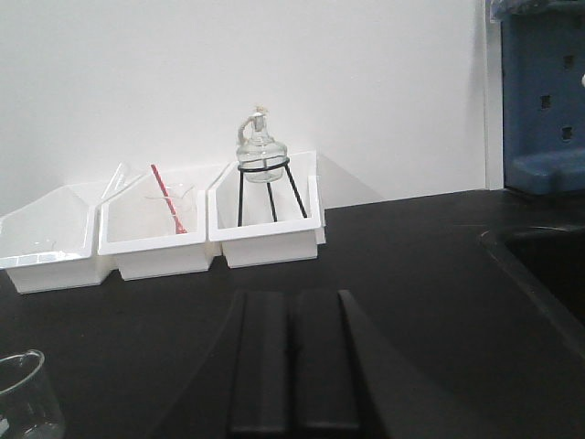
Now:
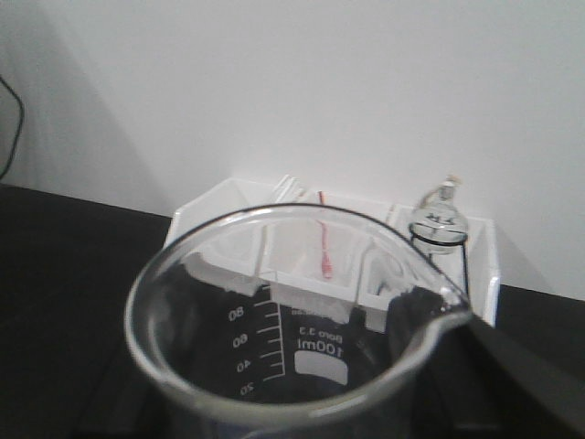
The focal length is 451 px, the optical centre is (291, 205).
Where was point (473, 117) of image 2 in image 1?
[270, 61]
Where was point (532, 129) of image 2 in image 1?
[319, 59]
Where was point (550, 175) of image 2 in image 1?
[347, 95]
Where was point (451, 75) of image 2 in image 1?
[238, 28]
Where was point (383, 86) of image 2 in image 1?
[183, 52]
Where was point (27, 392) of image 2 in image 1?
out of view
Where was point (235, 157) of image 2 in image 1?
[61, 163]
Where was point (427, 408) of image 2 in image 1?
on the gripper
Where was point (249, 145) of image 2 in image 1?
[71, 146]
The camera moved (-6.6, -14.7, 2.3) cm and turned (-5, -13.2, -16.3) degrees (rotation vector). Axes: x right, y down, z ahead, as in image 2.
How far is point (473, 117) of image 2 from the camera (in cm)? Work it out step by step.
Same point in image 1: (270, 61)
Lens distortion: small
Corrected for the turn = (270, 61) rotated by (5, 13.2, 16.3) degrees = (425, 27)
Shift in y = 27 - 117 = -90 px
Pixels from centre = 27 - 205 = -178 px
Depth = (focal length * move down - pixels from centre * move ahead) / shift = (451 * (-14.7) - (-178) * 2.3) / (-90) = (-6629.7 - (-409.4)) / (-90) = -6220.3 / (-90) = 69.1 cm
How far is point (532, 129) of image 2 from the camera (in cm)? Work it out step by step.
Same point in image 1: (319, 59)
Lens distortion: small
Corrected for the turn = (319, 59) rotated by (5, 13.2, 16.3) degrees = (478, 36)
Shift in y = 36 - 129 = -93 px
Pixels from centre = 36 - 205 = -169 px
Depth = (focal length * move down - pixels from centre * move ahead) / shift = (451 * (-14.7) - (-169) * 2.3) / (-93) = (-6629.7 - (-388.7)) / (-93) = -6241 / (-93) = 67.1 cm
